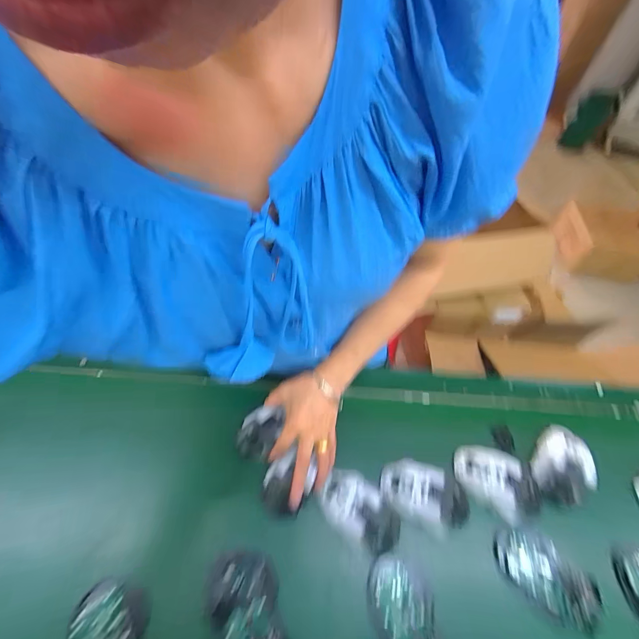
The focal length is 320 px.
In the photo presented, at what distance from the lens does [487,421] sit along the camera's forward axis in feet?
1.713

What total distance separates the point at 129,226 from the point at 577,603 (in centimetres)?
58.5

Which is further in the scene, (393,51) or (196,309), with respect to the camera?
(196,309)

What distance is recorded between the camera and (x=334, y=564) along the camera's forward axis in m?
0.400

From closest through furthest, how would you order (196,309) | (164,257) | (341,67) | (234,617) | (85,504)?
(341,67), (164,257), (196,309), (234,617), (85,504)

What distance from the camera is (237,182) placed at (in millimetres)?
185

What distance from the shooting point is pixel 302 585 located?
0.385m

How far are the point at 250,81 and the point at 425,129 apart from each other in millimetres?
99

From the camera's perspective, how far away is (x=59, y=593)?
0.366 meters

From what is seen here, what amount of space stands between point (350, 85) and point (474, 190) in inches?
4.83

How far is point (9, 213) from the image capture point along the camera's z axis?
13.7 cm

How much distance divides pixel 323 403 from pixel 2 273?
342 millimetres

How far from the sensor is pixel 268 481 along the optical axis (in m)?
0.434

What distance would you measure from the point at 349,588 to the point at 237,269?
40.5 cm

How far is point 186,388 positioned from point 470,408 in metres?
0.505

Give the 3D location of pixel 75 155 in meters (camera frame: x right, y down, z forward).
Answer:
(-0.108, -0.072, 0.141)

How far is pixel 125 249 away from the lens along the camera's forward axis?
17.4 cm

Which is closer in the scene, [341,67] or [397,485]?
[341,67]

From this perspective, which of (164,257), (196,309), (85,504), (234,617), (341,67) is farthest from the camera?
(85,504)

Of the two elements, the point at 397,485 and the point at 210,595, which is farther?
the point at 397,485

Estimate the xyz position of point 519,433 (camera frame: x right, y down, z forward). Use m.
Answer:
(0.313, 0.178, 0.503)

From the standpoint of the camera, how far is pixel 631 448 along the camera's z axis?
493 mm

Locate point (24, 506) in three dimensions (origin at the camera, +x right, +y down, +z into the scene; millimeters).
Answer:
(-382, 241, 415)
